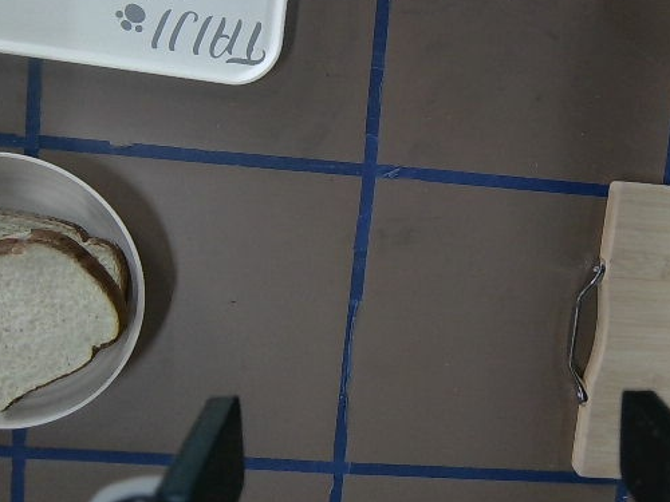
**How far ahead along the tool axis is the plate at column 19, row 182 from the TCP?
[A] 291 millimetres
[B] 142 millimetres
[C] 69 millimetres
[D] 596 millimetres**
[A]

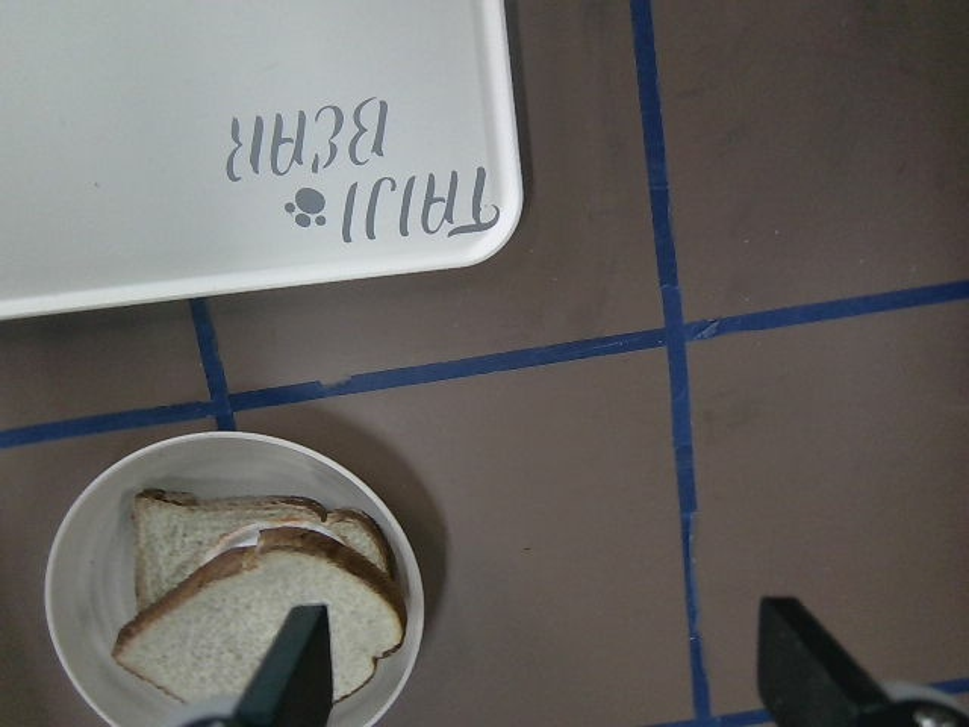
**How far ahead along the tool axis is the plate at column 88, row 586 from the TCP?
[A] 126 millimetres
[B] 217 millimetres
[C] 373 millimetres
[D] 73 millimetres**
[B]

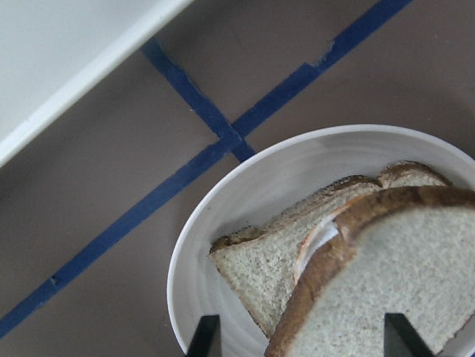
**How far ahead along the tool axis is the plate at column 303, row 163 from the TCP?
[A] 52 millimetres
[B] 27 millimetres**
[A]

